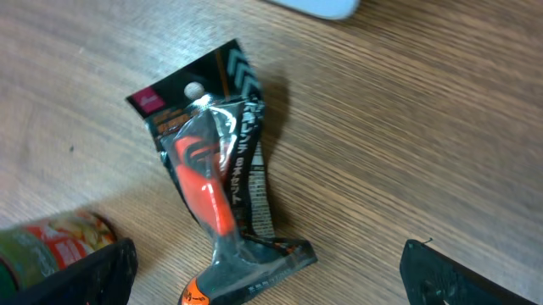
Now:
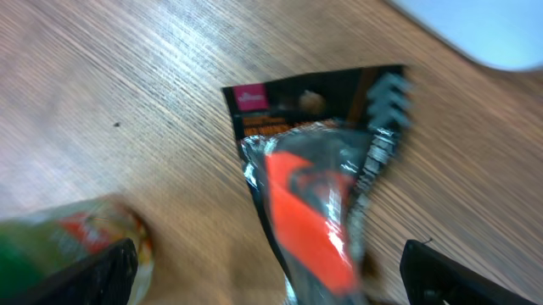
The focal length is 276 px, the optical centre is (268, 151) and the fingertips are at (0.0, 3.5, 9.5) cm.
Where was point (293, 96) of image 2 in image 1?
[180, 89]
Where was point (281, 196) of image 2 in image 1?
[182, 171]
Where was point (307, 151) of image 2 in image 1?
[195, 130]
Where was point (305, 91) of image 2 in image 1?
[186, 83]
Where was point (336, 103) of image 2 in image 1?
[210, 86]
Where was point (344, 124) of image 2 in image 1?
[224, 101]
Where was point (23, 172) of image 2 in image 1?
[16, 202]
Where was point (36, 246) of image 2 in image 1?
[1, 246]
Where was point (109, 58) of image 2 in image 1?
[56, 99]
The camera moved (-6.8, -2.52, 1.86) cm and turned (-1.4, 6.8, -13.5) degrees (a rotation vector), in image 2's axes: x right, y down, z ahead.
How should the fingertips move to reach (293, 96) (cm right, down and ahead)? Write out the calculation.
Same point in image 1: (180, 89)
Lens distortion: small
Without the rotation = (180, 89) rotated by (1.4, -6.8, 13.5) degrees = (161, 55)
Shift in x = 161 - 293 = -132 px
Pixels from centre = 161 - 268 = -107 px
Depth = (focal length * move right - pixels from centre * move ahead) / shift = (276 * (-6.8) - (-107) * 1.86) / (-132) = (-1876.8 - (-199.02)) / (-132) = -1677.78 / (-132) = 12.7 cm
Right of the camera = (x - centre x) * depth / focal length = (293 - 268) * 12.7 / 276 = 1.2 cm
Down from the camera = (y - centre y) * depth / focal length = (96 - 151) * 12.7 / 276 = -2.5 cm
Offset = (right, down, depth) - fingertips = (1.2, -2.5, 12.7) - (0.0, 3.5, 9.5) = (1.2, -6.0, 3.2) cm
Is that point where the fingertips would close? no
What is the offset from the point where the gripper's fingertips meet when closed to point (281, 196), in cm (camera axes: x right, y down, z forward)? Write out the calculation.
Same point in image 1: (182, 171)
Lens distortion: small
Without the rotation = (182, 171) rotated by (1.4, -6.8, 13.5) degrees = (143, 140)
Shift in x = 143 - 281 = -138 px
Pixels from centre = 143 - 268 = -125 px
Depth = (focal length * move right - pixels from centre * move ahead) / shift = (276 * (-6.8) - (-125) * 1.86) / (-138) = (-1876.8 - (-232.5)) / (-138) = -1644.3 / (-138) = 11.9 cm
Right of the camera = (x - centre x) * depth / focal length = (281 - 268) * 11.9 / 276 = 0.6 cm
Down from the camera = (y - centre y) * depth / focal length = (196 - 151) * 11.9 / 276 = 1.9 cm
Offset = (right, down, depth) - fingertips = (0.6, 1.9, 11.9) - (0.0, 3.5, 9.5) = (0.6, -1.6, 2.4) cm
Is that point where the fingertips would close? no
